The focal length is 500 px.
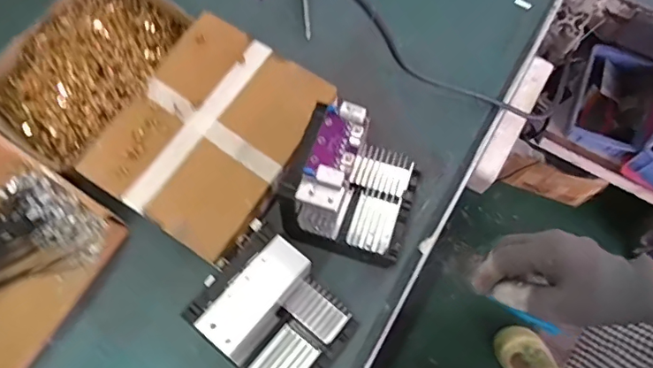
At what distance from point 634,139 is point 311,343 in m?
0.80

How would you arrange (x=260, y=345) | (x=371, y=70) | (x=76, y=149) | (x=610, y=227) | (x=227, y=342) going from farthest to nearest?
(x=610, y=227) > (x=371, y=70) > (x=76, y=149) > (x=260, y=345) > (x=227, y=342)

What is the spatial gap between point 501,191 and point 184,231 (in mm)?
989

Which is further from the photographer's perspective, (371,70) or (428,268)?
(428,268)

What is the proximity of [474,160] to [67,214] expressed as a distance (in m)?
0.44

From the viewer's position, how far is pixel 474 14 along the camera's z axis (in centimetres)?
62.1

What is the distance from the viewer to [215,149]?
49.6cm

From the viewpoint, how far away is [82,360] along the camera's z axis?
503 mm

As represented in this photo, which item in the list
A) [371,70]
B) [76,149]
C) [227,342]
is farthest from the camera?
[371,70]

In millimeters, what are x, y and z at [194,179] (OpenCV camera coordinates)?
(-126, -5, 490)

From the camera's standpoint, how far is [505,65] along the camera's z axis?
1.944ft

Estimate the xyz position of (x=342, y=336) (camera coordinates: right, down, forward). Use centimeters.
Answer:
(1.6, 14.7, 48.4)

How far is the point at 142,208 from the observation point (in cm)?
48.3

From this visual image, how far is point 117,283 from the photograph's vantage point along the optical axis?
520 millimetres

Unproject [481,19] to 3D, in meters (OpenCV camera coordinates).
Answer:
(0.192, -0.203, 0.616)

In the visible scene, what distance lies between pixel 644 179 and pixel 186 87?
2.753ft

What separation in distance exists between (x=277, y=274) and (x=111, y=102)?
246 mm

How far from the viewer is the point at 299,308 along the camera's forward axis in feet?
1.60

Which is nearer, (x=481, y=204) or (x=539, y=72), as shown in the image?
(x=539, y=72)

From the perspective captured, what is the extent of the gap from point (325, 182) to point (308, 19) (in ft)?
0.83

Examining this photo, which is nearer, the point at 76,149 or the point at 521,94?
the point at 76,149

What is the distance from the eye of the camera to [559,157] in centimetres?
99.4

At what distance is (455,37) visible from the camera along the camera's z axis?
630 millimetres
